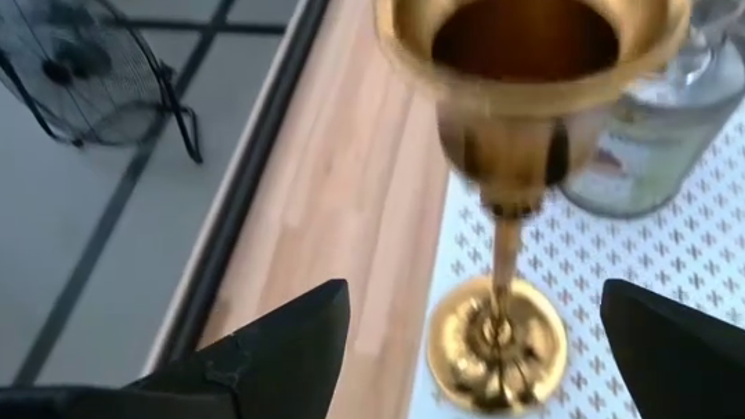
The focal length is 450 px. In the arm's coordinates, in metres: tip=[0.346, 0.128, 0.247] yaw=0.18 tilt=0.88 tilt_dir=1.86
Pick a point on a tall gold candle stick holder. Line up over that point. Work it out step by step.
Tall gold candle stick holder: at (498, 345)
Where the gripper would land: (494, 386)
Gap right in the image: about 0.003 m
Gap up in the image: about 0.016 m
Image right, in the arm's axes = (cos(yaw), sin(yaw)) = (cos(0.18), sin(0.18)) = (0.984, 0.179)
Image up, in the arm's axes = (-sin(yaw), cos(yaw)) = (-0.179, 0.984)
Move = gap right * image right + gap up * image up = 0.003 * (0.984, 0.179) + 0.016 * (-0.179, 0.984) = (0.000, 0.016) m
Goal = tip + move = (0.346, 0.128) + (0.000, 0.016) = (0.346, 0.144) m
Length of the move = sqrt(0.000^2 + 0.016^2) = 0.016 m
Lined up before moving (within 0.02 m)? 0.016 < 0.02, so yes
